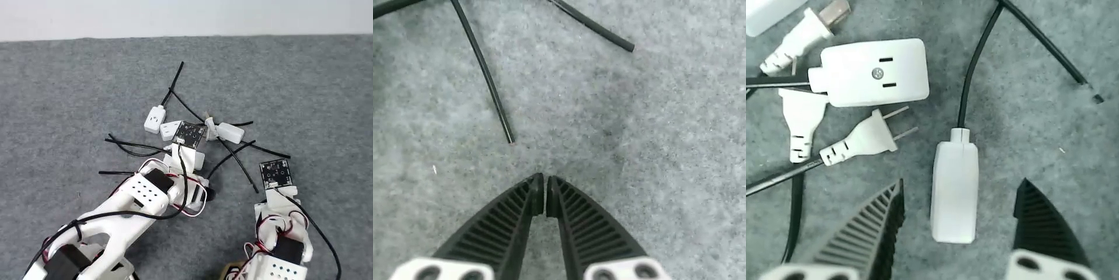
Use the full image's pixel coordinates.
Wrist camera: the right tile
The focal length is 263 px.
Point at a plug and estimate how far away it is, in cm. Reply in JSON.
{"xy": [865, 140], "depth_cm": 14.0}
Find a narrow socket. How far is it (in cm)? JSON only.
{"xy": [955, 192], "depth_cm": 13.4}
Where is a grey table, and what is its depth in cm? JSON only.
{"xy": [1049, 134], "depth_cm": 16.5}
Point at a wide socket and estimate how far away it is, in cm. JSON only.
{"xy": [872, 70], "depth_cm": 13.1}
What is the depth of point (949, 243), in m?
0.158
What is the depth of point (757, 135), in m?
0.140
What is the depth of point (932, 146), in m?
0.155
